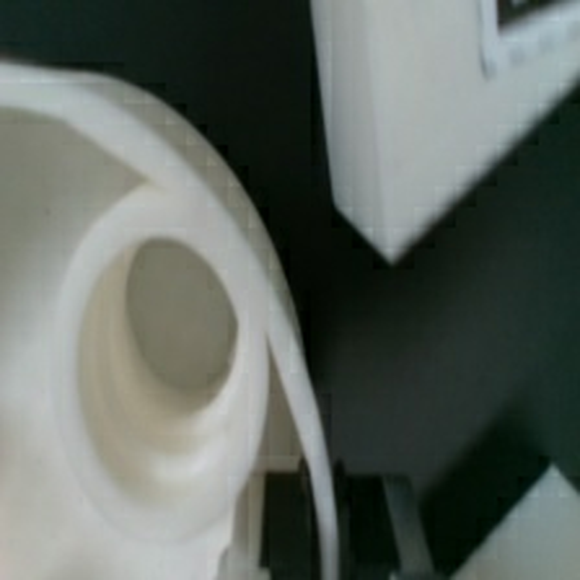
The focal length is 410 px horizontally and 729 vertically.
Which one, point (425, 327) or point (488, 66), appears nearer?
point (488, 66)

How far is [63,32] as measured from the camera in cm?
8.4

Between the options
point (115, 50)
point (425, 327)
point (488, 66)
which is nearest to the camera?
point (488, 66)

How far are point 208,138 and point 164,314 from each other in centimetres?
2.6

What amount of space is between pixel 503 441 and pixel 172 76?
102 millimetres

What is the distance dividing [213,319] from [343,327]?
0.04m

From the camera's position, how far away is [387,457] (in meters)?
0.11

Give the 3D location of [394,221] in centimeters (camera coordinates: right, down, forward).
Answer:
(1.6, -0.6, 6.4)

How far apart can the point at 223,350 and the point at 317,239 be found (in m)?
0.03

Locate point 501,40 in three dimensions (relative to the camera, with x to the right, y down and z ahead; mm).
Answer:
(32, -21, 63)

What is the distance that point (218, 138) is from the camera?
0.302 ft

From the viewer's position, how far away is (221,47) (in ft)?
0.29

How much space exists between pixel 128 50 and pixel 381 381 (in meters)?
0.07

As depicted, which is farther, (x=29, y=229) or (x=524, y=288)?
(x=524, y=288)

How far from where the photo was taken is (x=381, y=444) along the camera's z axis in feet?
0.36

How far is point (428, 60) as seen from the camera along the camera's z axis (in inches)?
2.41

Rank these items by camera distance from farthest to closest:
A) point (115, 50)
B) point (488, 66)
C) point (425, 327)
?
point (425, 327) → point (115, 50) → point (488, 66)

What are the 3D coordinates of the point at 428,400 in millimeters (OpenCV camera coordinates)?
(36, 17, 110)

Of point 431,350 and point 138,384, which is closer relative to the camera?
point 138,384

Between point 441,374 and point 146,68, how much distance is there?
0.08 meters

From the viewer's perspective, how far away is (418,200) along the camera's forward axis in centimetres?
6.4

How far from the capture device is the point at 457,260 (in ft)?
0.35

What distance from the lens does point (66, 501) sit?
0.08 m
